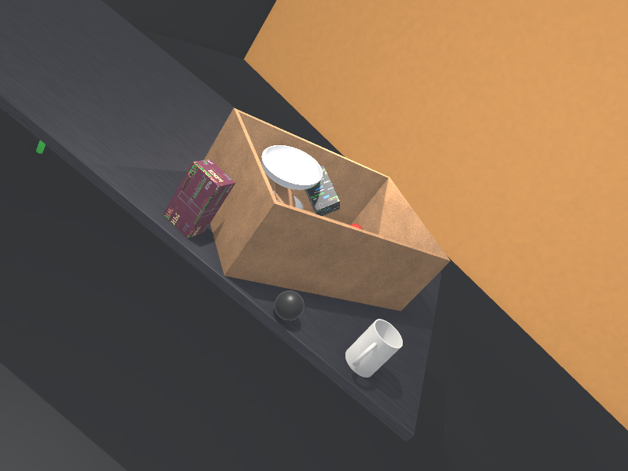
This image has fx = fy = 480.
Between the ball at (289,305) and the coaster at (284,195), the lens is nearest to the ball.
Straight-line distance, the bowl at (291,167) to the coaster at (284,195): 0.11 m.
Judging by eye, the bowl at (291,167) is 1.34 m from the camera.
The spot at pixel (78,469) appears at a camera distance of 1.34 m.
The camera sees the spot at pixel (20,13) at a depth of 1.44 m.
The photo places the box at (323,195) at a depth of 1.33 m.
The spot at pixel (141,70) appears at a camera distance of 1.64 m.
